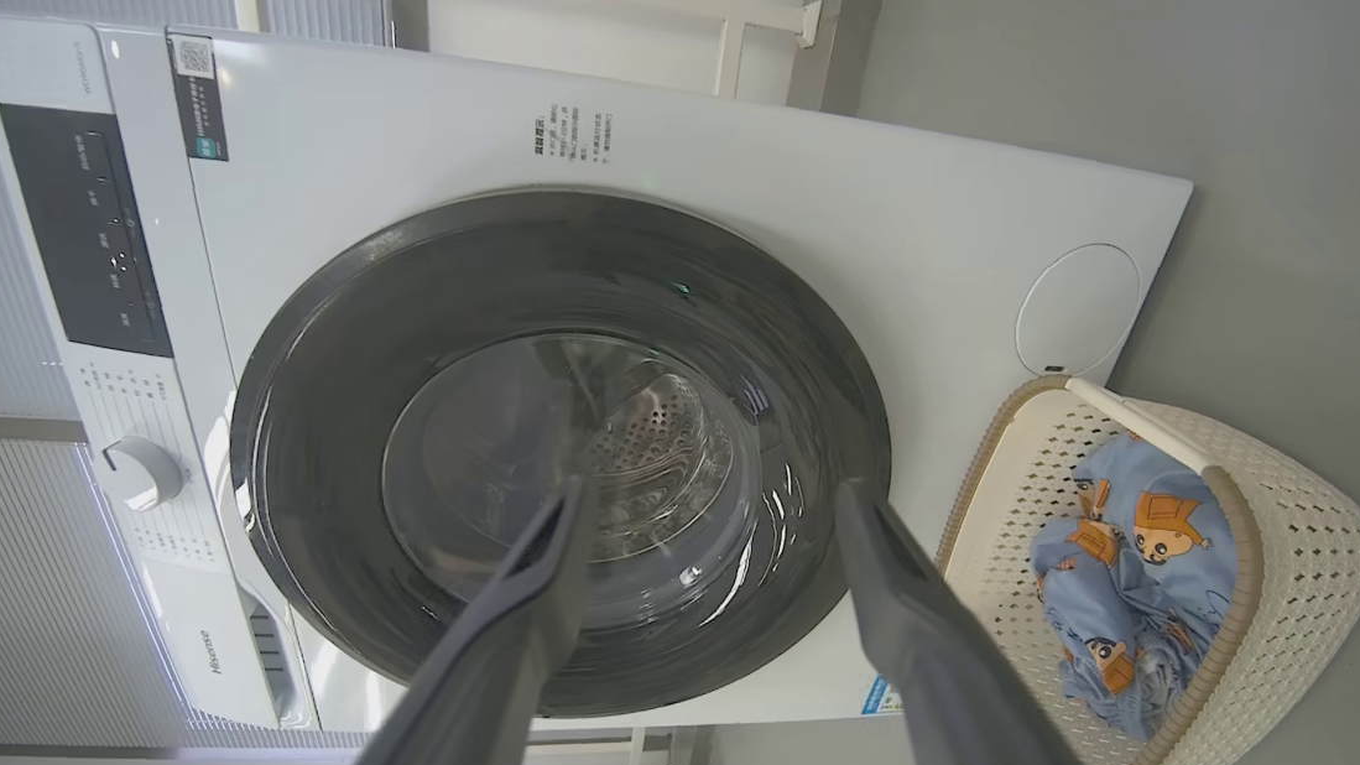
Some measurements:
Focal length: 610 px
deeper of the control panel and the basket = the control panel
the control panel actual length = 16 cm
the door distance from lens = 38 cm
